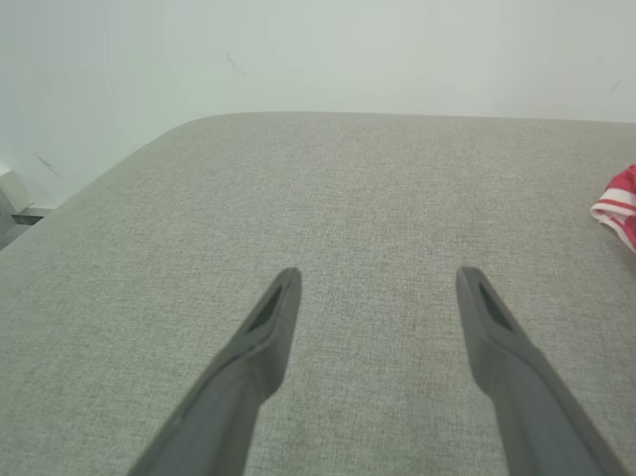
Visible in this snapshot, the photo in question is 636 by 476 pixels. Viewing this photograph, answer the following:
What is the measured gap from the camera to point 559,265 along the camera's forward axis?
20.8cm

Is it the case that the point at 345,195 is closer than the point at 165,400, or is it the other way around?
the point at 165,400

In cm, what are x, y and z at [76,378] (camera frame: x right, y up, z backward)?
(-12.2, -7.2, -20.7)

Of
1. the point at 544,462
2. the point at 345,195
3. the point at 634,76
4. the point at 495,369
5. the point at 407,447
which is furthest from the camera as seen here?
the point at 634,76

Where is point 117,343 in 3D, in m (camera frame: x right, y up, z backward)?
(-0.107, -0.058, -0.220)

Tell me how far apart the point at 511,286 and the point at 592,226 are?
8.4 cm

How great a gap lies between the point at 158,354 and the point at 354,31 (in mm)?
550

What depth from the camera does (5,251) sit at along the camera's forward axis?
0.328m

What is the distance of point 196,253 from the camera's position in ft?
0.882

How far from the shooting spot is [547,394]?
63 mm

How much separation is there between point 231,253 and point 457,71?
49.3 cm

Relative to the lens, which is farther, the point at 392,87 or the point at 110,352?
the point at 392,87

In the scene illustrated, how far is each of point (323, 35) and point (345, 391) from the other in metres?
0.574

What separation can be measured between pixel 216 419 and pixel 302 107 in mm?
658

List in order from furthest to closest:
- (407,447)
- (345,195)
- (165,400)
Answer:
(345,195) > (165,400) > (407,447)

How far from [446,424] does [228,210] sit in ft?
0.708

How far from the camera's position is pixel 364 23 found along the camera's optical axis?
584 millimetres

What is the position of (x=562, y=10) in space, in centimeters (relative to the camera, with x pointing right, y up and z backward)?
(33.4, 31.6, -50.2)

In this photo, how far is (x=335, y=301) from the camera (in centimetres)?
21.5

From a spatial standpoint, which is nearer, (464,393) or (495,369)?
(495,369)

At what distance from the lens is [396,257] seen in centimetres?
23.3

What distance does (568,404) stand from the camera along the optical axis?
6.0cm

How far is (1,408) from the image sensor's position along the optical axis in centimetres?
20.0
